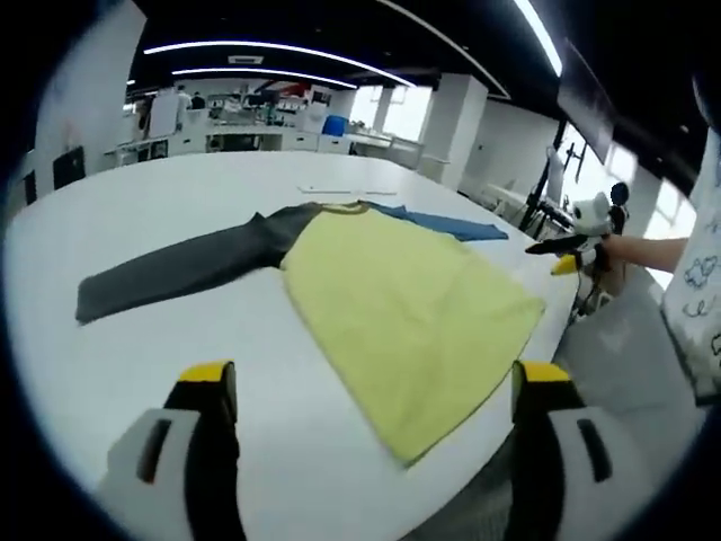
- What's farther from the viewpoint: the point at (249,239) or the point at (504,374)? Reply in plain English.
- Looks like the point at (249,239).
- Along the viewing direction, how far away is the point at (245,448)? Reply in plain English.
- The point at (245,448) sits about 0.107 meters away.
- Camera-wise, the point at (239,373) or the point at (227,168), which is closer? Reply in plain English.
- It looks like the point at (239,373) is nearer.
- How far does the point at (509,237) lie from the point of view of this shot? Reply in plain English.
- 0.669 meters.
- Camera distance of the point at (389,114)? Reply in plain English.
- It's roughly 5.629 meters from the lens.
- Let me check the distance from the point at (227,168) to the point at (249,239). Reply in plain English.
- Approximately 0.486 meters.
